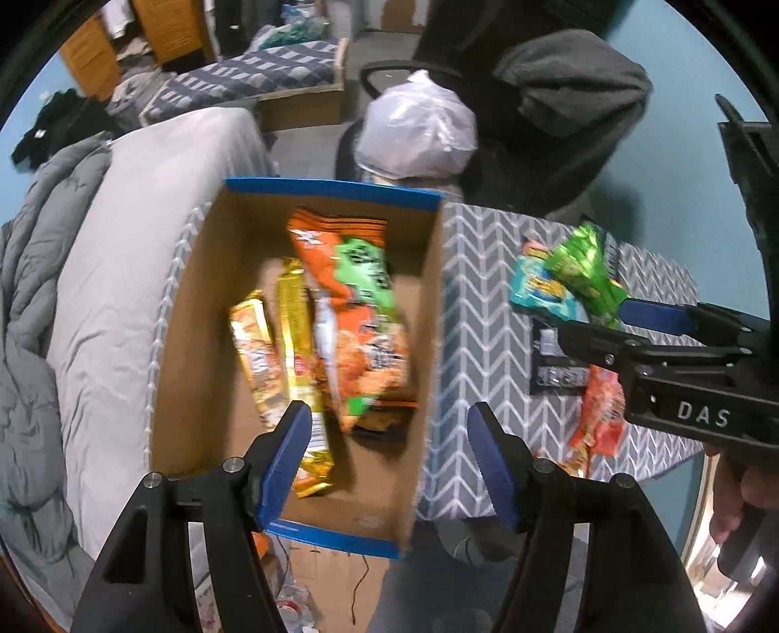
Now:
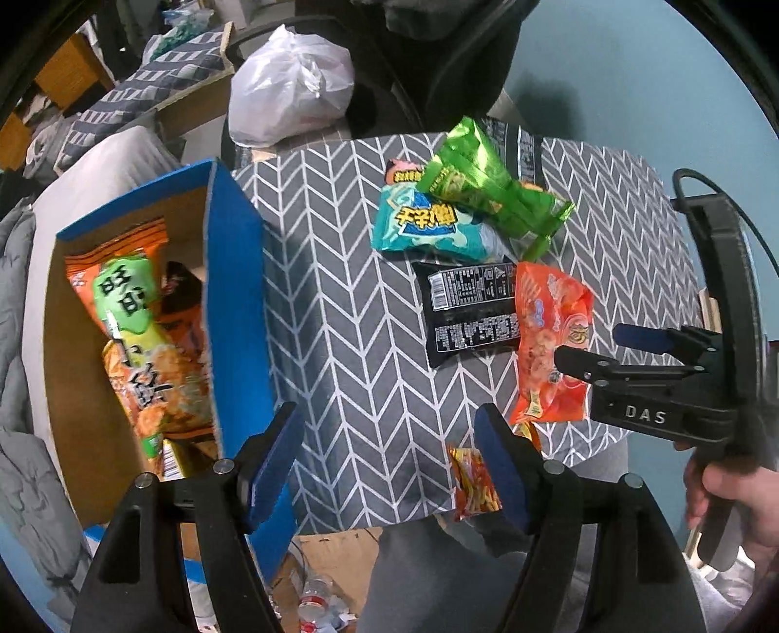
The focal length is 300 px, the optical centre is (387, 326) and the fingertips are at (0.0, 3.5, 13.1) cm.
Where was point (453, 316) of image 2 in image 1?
[552, 361]
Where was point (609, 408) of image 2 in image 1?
[652, 405]
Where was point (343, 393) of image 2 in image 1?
[465, 402]
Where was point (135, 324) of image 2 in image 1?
[385, 300]
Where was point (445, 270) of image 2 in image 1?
[554, 329]
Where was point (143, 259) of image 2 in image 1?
[380, 249]
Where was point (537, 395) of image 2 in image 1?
[592, 428]
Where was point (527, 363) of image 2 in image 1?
[590, 404]
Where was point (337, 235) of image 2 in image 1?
[479, 281]
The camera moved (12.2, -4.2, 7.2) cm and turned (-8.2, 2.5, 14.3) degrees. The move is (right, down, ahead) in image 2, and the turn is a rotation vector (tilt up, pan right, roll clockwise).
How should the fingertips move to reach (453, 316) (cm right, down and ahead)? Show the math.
Match in image 1: (552, 361)
Lens distortion: too large to triangulate
Depth ≈ 23.9 cm
Right of the camera ≈ 5.4 cm
Down from the camera ≈ -0.9 cm
Offset = (right, down, depth) - fingertips = (5.4, -0.9, 23.9) - (0.0, 3.5, 13.1) = (5.4, -4.4, 10.8) cm
If I closed now, would that point be between the fingertips? no
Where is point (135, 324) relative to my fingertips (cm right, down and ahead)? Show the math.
Match in image 1: (385, 300)
Lens distortion: too large to triangulate
Depth ≈ 11.9 cm
Right of the camera ≈ -13.6 cm
Down from the camera ≈ -0.1 cm
Offset = (right, down, depth) - fingertips = (-13.6, -0.1, 11.9) - (0.0, 3.5, 13.1) = (-13.6, -3.6, -1.2) cm
If I closed now, would that point be between the fingertips? no
